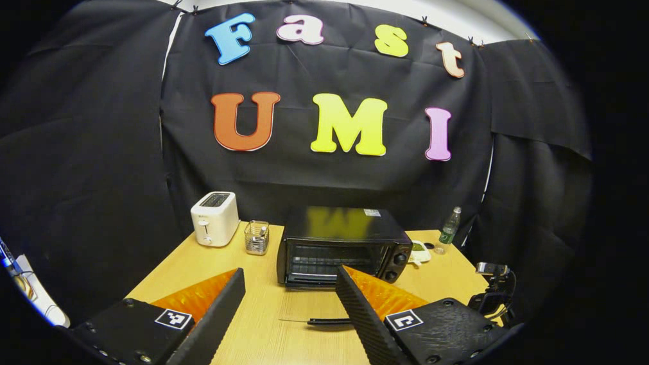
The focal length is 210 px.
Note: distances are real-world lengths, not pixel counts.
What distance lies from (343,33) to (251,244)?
41.39 inches

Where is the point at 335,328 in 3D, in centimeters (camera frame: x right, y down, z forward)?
(3.8, 35.8, 33.7)

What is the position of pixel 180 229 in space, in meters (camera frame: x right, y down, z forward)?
(-0.702, 0.270, 0.802)

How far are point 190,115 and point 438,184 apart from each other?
1187 mm

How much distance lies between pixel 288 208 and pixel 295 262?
38.5 centimetres

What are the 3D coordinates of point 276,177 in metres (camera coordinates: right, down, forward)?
(-0.194, -0.024, 0.825)

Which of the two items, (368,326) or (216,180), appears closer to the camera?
(368,326)

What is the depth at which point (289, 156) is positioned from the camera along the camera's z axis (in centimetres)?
82.0

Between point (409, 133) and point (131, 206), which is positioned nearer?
point (131, 206)

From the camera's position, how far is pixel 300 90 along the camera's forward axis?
30.20 inches

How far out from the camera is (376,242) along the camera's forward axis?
426 mm

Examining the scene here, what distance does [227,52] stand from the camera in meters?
0.660

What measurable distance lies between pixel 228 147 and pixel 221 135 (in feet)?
0.218

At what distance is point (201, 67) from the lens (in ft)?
2.111

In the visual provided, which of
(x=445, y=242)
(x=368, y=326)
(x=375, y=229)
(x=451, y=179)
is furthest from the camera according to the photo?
(x=451, y=179)

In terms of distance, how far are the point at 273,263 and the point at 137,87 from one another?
87.2 cm

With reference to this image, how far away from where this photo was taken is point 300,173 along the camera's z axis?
32.87 inches

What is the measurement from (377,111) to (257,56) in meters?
0.590

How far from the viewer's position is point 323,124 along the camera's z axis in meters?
0.813

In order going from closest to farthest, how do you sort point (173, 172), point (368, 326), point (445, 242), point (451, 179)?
point (368, 326) → point (445, 242) → point (173, 172) → point (451, 179)

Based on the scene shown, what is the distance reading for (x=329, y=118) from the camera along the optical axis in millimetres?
809

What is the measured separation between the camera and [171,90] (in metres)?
0.604

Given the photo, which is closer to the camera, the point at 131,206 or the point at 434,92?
the point at 131,206
